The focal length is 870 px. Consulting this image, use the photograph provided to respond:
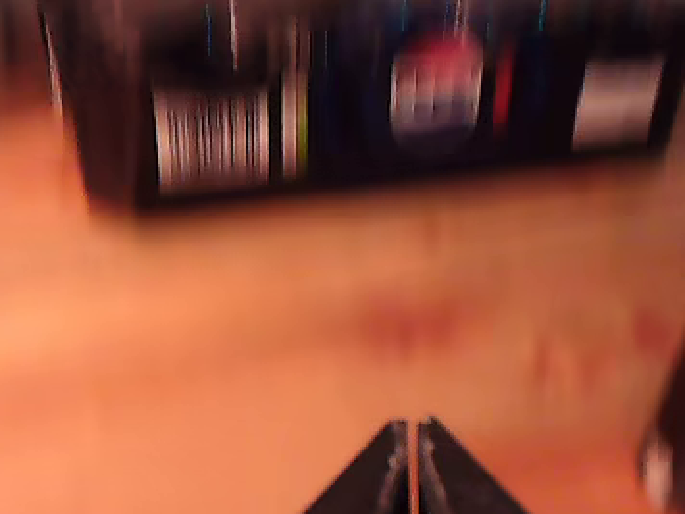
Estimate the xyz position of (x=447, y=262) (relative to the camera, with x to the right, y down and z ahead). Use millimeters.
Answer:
(59, 3, 486)

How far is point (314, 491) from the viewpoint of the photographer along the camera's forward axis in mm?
352

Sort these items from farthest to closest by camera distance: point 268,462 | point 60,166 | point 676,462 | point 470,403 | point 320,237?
point 60,166, point 320,237, point 470,403, point 268,462, point 676,462

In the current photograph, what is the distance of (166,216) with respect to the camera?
0.483m

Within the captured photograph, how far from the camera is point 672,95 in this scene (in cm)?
56.5

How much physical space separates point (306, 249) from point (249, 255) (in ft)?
0.107

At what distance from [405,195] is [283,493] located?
0.236m

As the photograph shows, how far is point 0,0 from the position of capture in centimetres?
60.7

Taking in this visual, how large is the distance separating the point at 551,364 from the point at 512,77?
0.182 m

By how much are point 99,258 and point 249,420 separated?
5.50 inches

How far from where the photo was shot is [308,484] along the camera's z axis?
0.355 m

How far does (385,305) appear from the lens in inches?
17.77

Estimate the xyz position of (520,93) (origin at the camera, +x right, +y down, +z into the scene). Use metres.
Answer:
(0.107, -0.099, 0.520)

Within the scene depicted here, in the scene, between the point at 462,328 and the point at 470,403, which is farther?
the point at 462,328

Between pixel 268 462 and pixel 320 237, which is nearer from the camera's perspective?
pixel 268 462

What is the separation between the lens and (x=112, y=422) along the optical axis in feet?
1.227

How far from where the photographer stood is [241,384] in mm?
398

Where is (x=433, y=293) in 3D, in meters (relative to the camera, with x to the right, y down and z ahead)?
(0.049, 0.020, 0.462)

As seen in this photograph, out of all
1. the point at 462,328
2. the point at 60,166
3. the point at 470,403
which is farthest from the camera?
the point at 60,166

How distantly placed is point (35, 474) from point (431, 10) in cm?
30.6

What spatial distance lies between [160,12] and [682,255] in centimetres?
32.4

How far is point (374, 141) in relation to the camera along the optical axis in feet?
1.648

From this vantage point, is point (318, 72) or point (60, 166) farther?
point (60, 166)
